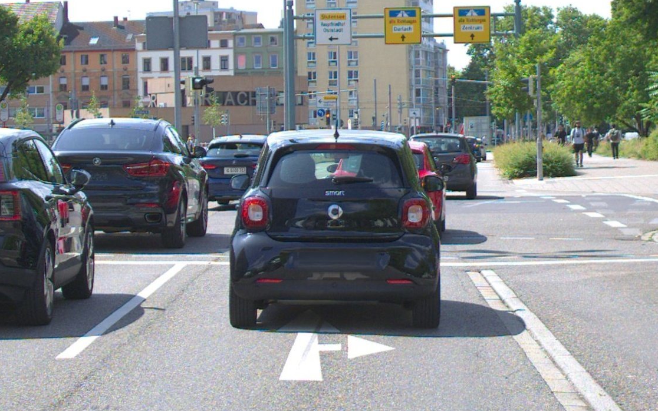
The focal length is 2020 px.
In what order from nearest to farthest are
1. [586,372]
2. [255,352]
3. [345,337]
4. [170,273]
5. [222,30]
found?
[586,372]
[255,352]
[345,337]
[170,273]
[222,30]

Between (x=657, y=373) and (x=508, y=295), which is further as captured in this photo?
(x=508, y=295)

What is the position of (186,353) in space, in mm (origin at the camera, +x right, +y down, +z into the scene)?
(-947, 977, 13491)

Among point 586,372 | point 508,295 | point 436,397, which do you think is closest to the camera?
point 436,397

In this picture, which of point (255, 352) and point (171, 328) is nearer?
point (255, 352)

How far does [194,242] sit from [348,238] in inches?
440

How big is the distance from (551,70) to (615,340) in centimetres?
5996

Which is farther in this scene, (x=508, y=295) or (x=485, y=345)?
(x=508, y=295)

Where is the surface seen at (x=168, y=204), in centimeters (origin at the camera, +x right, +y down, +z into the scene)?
(-200, -2, 2536)

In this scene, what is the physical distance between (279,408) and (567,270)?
10.9 m

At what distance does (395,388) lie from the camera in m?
11.6

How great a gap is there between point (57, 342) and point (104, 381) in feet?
7.46

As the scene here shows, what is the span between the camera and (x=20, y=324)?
50.6 ft

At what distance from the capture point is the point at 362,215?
15.1 metres

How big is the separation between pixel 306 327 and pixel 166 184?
34.2ft

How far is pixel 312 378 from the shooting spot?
12.1 meters

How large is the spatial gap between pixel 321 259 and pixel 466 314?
7.11ft

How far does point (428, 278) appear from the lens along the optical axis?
1484 centimetres

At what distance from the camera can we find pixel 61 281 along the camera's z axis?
15.4 metres

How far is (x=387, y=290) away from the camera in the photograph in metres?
15.0

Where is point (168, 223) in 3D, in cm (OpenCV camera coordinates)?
(-202, 22, 2552)

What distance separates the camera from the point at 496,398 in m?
11.3

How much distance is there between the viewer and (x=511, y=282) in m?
20.2
